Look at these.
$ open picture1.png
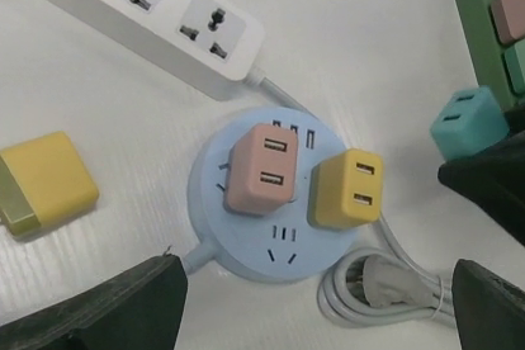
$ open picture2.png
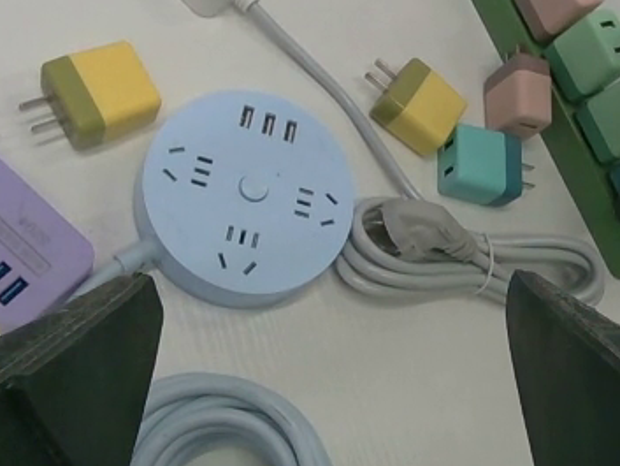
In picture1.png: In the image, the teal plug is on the right.
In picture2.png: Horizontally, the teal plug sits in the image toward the right.
